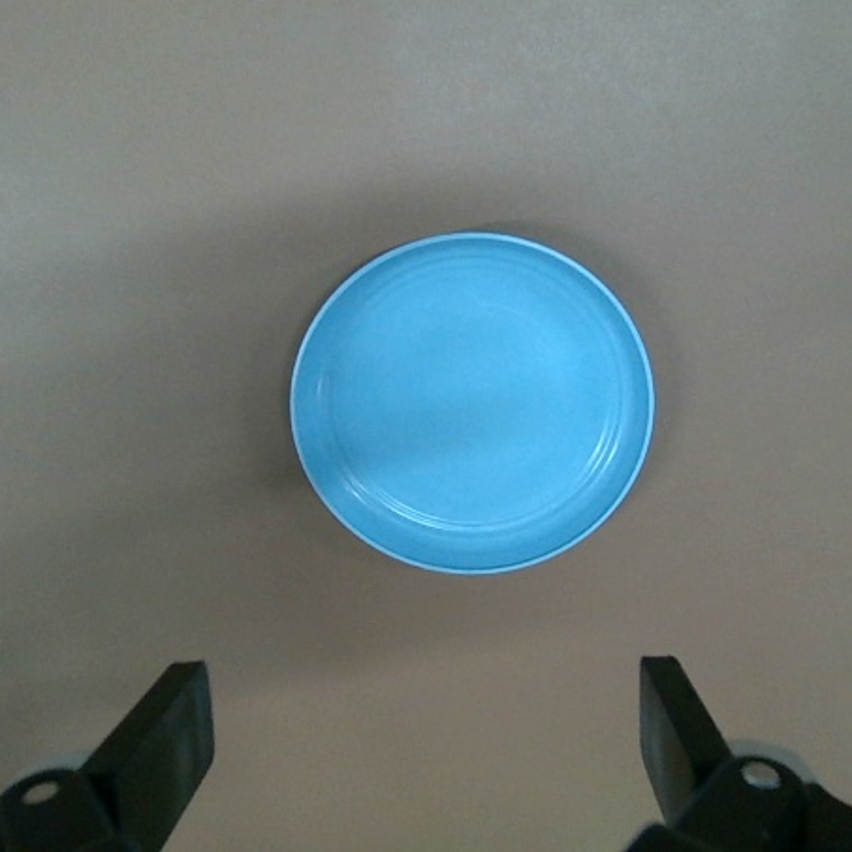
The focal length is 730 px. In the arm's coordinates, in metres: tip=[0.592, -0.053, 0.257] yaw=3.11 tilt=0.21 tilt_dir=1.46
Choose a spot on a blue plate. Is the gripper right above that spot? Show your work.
Blue plate: pixel (473, 401)
Going straight down, the gripper lands at: (459, 362)
Offset right in the image ≈ 0.008 m
Offset up in the image ≈ -0.023 m
Image right, in the arm's axes = (cos(yaw), sin(yaw)) = (cos(3.11), sin(3.11)) = (-1.000, 0.032)
Image up, in the arm's axes = (-sin(yaw), cos(yaw)) = (-0.032, -1.000)
Move = offset right · image right + offset up · image up = 0.008 · (-1.000, 0.032) + (-0.023) · (-0.032, -1.000) = (-0.007, 0.023) m
Target = tip + move = (0.592, -0.053) + (-0.007, 0.023) = (0.585, -0.030) m
Distance to move = √((-0.007)² + 0.023²) = 0.024 m
Lined up (within 0.02 m)? 0.024 ≥ 0.02, so no
